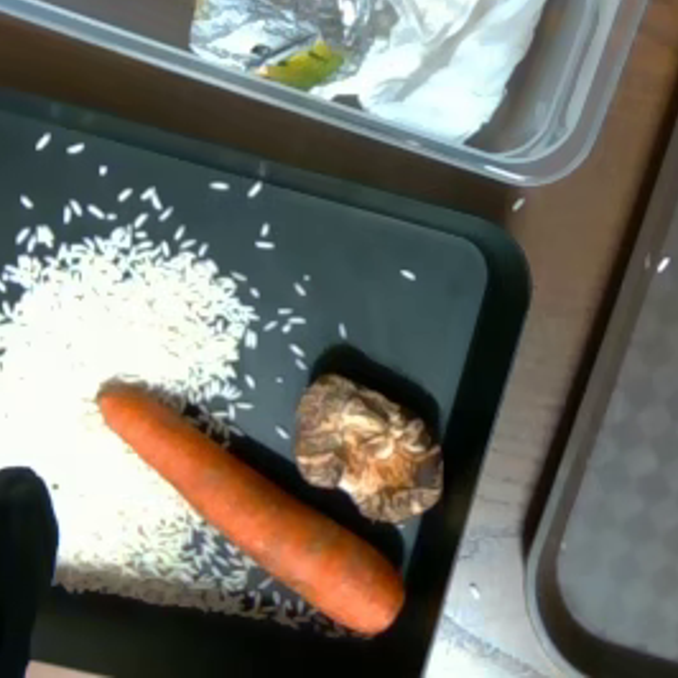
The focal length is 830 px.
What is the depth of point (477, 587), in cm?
33.3
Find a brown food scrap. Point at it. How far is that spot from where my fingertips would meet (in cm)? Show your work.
Where the fingertips would meet: pixel (441, 513), depth ≈ 9.5 cm
Brown food scrap: pixel (368, 449), depth ≈ 30.4 cm
Ahead = object depth - fingertip depth = 30.4 - 9.5 = 20.9 cm
Right of the fingertips ≈ -2.9 cm
Down from the fingertips ≈ 5.0 cm
Total distance = sqrt(ahead^2 + right^2 + down^2) = sqrt(20.9^2 + (-2.9)^2 + 5.0^2) = 21.7 cm
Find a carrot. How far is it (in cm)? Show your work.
Position in the image: (304, 549)
Edges: (100, 397), (395, 615)
Size in pixels = sqrt((395 - 100)^2 + (615 - 397)^2) = 367 px
Real size ≈ 13.6 cm
Depth = focal length * real size / size in pixels = 830 * 13.6 / 367 = 30.8 cm
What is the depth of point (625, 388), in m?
0.330
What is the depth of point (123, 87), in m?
0.316
